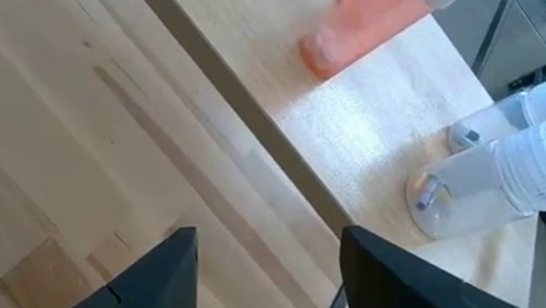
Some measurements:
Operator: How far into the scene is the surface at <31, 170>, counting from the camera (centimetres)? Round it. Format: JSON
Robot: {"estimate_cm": 25}
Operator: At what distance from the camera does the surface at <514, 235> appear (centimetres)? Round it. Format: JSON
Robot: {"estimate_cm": 27}
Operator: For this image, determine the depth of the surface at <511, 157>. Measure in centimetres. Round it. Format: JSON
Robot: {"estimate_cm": 20}
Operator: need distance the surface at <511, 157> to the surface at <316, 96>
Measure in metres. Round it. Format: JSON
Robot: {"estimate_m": 0.08}
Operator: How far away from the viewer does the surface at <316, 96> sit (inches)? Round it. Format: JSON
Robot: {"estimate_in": 8}
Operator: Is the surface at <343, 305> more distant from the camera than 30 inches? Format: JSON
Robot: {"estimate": false}
